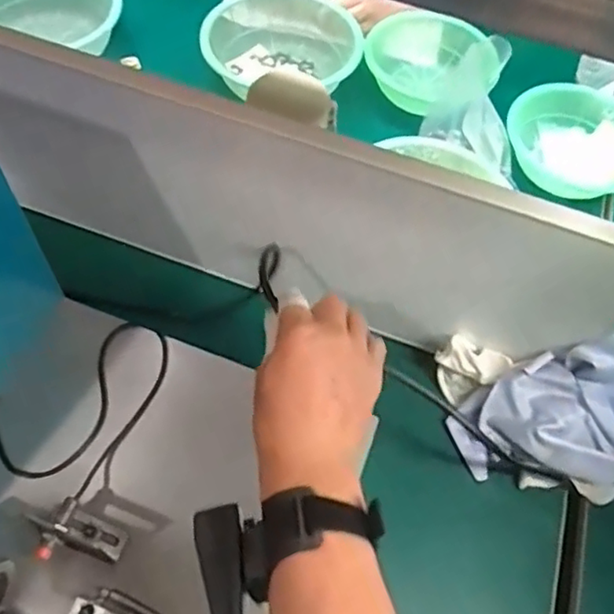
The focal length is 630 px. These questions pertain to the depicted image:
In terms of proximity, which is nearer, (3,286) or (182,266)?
(3,286)

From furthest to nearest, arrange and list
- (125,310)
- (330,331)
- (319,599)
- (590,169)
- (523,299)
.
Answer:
(590,169) → (125,310) → (523,299) → (330,331) → (319,599)

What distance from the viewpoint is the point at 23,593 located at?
1.509 feet

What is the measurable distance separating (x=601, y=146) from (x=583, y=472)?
0.409 m

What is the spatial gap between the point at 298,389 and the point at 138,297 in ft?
0.907

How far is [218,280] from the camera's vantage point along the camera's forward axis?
622 millimetres

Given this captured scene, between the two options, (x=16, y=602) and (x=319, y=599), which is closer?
(x=319, y=599)

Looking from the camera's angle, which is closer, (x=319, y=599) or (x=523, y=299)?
(x=319, y=599)

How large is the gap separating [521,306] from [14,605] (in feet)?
1.494

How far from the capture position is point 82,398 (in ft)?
1.776

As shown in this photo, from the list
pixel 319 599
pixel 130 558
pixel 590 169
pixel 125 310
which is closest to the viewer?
pixel 319 599

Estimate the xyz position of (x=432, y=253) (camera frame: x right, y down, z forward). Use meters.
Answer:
(0.109, -0.047, 0.541)

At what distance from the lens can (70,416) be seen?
0.529 meters

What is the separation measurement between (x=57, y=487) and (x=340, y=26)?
0.630 meters

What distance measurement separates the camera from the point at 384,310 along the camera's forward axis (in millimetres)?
587

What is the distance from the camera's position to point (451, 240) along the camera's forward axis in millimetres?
529

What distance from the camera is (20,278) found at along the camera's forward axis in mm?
570

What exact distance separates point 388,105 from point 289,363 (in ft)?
1.526

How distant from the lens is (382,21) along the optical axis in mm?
789

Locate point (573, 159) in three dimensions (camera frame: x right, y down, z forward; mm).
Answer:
(314, -174, 731)

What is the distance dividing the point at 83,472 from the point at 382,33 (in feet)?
2.063

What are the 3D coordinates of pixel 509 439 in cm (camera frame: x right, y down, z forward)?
(17.1, 11.1, 53.3)

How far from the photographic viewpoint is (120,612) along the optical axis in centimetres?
43.7
